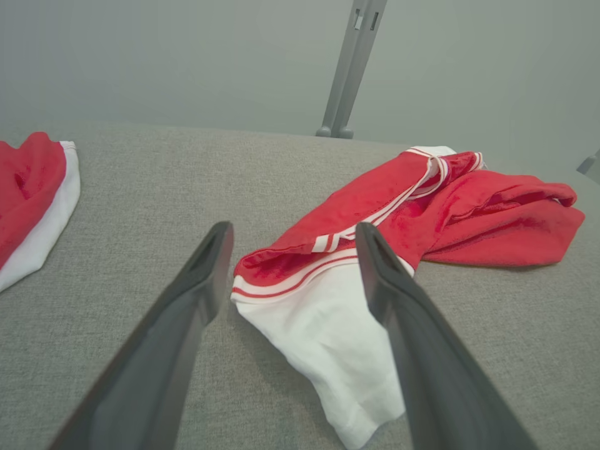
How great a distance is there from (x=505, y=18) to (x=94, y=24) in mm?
878

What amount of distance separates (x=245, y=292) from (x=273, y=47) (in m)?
0.593

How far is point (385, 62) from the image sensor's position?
705 mm

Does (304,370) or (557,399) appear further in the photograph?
(557,399)

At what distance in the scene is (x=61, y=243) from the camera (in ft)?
0.726

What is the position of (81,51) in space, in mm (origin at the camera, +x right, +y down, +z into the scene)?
(-425, -338, 547)

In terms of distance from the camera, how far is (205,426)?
0.167 meters

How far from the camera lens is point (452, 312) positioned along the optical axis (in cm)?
25.1

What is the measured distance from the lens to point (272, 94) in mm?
691

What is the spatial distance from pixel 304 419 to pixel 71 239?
0.700 ft

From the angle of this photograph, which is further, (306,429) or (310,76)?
(310,76)

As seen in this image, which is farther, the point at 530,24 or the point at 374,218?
the point at 530,24

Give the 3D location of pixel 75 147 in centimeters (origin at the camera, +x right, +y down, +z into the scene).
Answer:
(-23.4, -8.1, 29.9)

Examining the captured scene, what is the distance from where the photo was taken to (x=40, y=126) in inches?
13.49

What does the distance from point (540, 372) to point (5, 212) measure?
16.35 inches

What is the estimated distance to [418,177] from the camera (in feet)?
0.948

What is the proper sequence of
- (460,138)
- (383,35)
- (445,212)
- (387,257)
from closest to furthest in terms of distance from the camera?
1. (387,257)
2. (445,212)
3. (383,35)
4. (460,138)

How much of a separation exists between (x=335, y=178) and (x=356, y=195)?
0.073 m

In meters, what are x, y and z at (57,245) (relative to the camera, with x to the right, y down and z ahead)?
(-0.185, 0.016, 0.220)

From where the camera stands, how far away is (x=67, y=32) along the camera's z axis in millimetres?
521

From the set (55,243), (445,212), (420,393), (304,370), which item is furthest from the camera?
(445,212)

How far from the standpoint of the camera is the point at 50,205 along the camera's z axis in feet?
0.745

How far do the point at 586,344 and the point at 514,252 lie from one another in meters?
0.092
